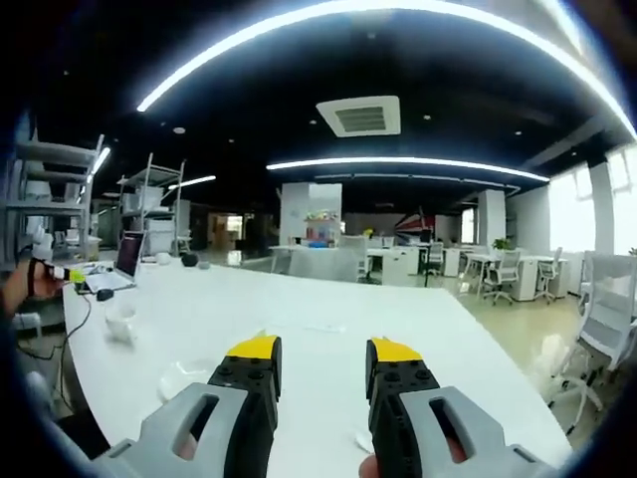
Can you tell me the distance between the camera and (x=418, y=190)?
16.526 ft

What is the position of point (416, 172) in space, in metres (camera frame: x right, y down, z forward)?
(2.174, -1.588, 4.423)

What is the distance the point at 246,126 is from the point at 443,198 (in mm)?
4998

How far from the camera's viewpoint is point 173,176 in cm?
236.3

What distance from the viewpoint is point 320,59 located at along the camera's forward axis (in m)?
1.449

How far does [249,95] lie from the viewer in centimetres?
196.5

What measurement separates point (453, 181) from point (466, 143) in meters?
2.126

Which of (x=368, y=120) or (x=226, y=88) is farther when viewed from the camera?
(x=368, y=120)

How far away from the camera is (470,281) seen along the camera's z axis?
148.71 inches

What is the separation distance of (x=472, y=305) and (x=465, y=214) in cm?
319.1

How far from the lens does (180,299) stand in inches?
25.60

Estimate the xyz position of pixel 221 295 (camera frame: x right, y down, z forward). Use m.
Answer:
(-0.421, 0.226, 0.773)

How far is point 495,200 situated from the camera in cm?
422.1

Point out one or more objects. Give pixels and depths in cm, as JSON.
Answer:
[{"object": "saucer", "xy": [187, 378], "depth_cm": 25.2}]

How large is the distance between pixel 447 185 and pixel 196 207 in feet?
22.348

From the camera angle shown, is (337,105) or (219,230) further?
(219,230)

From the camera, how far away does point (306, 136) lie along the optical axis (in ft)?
10.222
